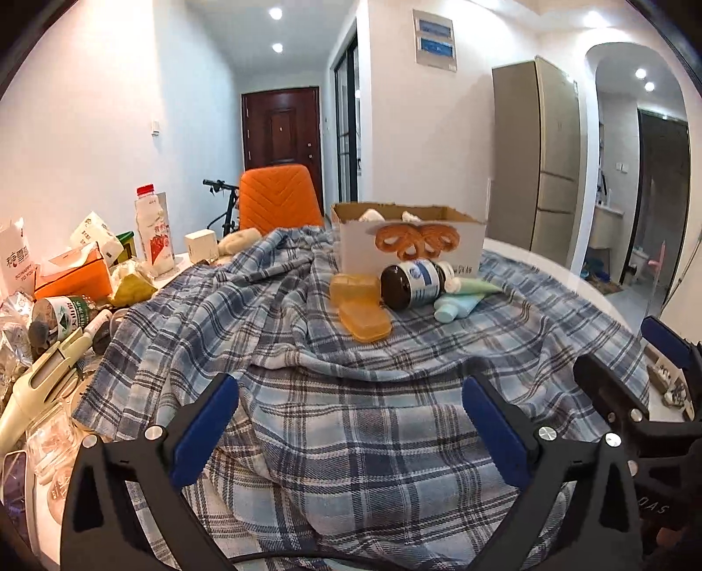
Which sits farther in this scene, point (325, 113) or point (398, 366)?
point (325, 113)

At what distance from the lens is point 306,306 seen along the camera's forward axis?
1.016 feet

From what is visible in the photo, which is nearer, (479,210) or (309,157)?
(479,210)

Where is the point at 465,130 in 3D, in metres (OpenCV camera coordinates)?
(0.802, -1.169, 1.508)

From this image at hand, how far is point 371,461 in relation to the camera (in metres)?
0.14

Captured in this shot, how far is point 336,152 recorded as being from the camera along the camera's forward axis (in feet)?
9.87

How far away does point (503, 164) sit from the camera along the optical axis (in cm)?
154.1

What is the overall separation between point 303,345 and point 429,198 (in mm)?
1754

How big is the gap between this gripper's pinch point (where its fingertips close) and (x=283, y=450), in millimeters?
70

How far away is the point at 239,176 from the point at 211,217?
1.54 meters

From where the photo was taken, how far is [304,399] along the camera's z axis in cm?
20.4

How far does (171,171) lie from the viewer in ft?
4.03

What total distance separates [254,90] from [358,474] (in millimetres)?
4525

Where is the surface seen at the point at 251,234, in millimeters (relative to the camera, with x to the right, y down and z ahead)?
(-205, -129, 519)

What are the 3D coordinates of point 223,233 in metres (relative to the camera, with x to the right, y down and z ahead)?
(-0.843, -0.421, 1.606)

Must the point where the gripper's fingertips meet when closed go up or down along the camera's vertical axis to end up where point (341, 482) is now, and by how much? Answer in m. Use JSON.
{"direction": "down", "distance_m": 0.069}

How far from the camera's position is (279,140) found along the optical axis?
3546 mm

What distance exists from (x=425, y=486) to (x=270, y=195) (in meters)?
1.27

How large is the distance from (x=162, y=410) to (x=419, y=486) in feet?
0.61

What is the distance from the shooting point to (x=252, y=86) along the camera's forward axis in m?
2.91

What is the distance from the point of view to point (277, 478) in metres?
0.12

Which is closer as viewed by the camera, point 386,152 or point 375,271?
point 375,271

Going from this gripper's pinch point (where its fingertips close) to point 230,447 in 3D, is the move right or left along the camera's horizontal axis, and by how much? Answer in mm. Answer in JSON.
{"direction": "left", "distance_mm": 79}

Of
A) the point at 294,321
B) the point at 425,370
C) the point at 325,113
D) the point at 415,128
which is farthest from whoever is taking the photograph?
the point at 325,113

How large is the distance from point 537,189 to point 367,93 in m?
1.24

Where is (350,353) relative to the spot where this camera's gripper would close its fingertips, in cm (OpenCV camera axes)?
(0.0, 1.5, 10.5)

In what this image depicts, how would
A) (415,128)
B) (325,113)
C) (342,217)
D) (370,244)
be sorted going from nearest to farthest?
(370,244), (342,217), (415,128), (325,113)
